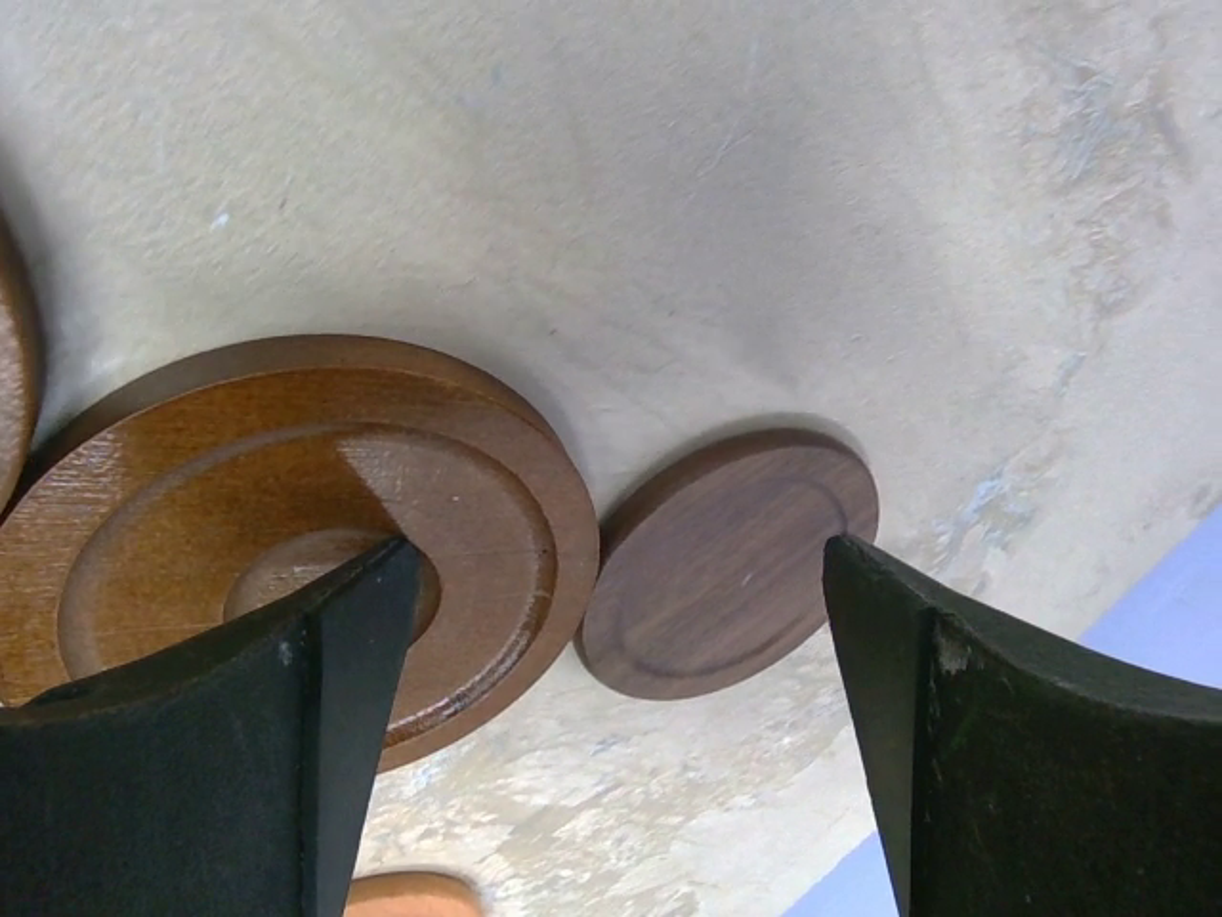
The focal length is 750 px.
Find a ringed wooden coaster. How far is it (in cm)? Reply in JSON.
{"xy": [20, 329], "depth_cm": 9.7}
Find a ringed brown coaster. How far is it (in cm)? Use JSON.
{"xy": [711, 583], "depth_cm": 19.4}
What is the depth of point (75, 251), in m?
0.10
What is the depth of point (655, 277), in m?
0.14
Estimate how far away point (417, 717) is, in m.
0.18
